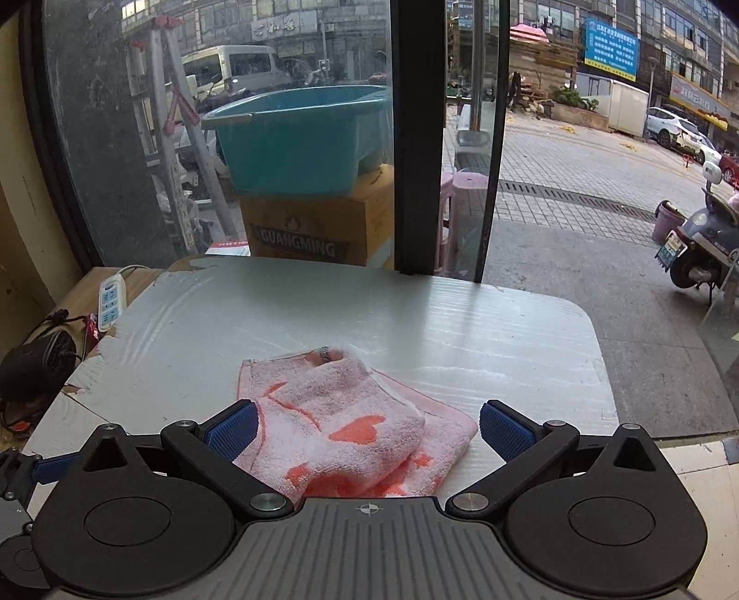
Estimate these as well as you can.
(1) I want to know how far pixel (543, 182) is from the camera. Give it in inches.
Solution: ~116.8 inches
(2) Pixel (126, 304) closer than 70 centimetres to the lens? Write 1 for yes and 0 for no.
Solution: 1
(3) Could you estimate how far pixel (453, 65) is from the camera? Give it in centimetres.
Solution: ~28.1 centimetres
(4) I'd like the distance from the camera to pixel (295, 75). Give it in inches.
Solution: ~14.4 inches
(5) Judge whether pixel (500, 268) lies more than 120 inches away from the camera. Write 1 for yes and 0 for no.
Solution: 0
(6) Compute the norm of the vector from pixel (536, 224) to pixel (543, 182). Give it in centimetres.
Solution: ~110.0 centimetres
